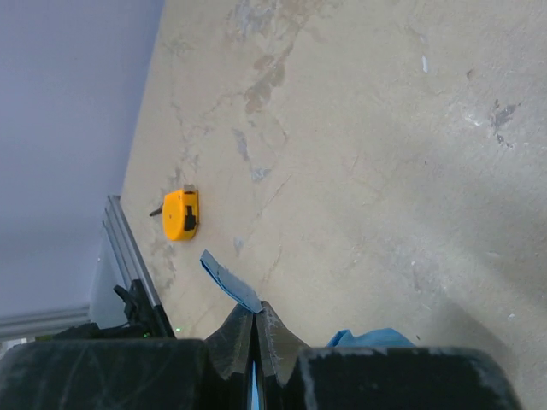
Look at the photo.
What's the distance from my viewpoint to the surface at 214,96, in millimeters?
Estimated at 387 millimeters.
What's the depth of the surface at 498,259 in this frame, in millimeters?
About 174 millimeters from the camera.
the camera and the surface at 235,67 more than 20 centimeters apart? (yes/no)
yes
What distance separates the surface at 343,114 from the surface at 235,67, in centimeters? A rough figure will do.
Straight line: 15 centimeters.
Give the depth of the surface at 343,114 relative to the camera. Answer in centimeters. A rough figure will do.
Estimated at 25 centimeters.
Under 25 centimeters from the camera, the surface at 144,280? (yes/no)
no
